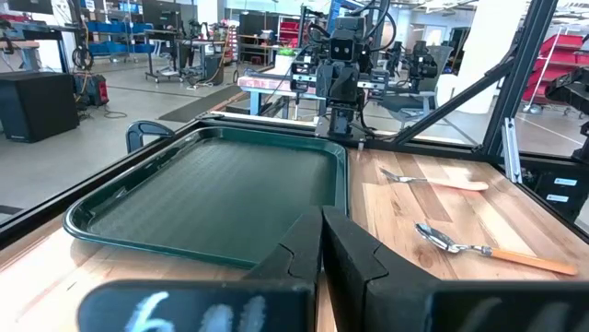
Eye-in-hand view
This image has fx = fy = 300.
Sideways bump of the orange cutlery handle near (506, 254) with the gripper: trailing edge is right or left, camera view?

Left

Is a right pan the correct fix for the orange cutlery handle being off-centre?

Yes

